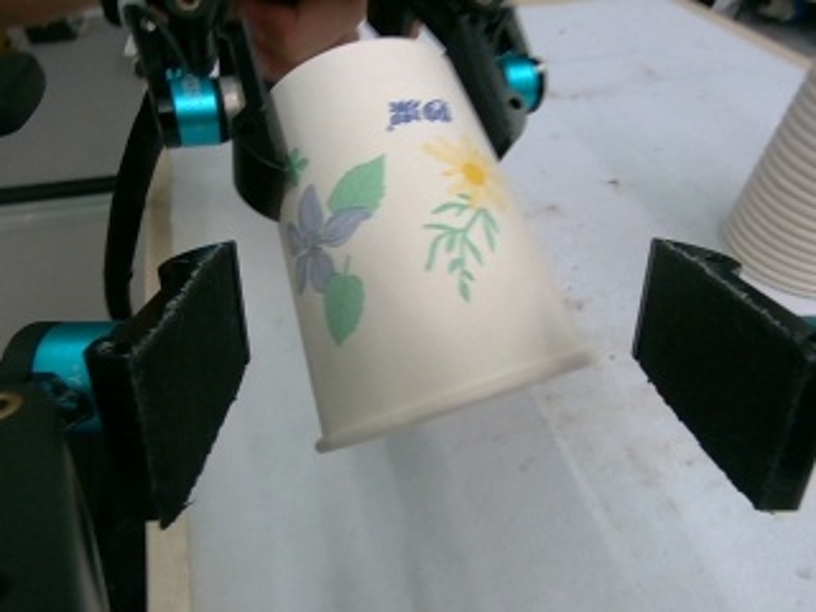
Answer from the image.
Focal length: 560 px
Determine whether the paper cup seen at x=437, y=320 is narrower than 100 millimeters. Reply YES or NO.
YES.
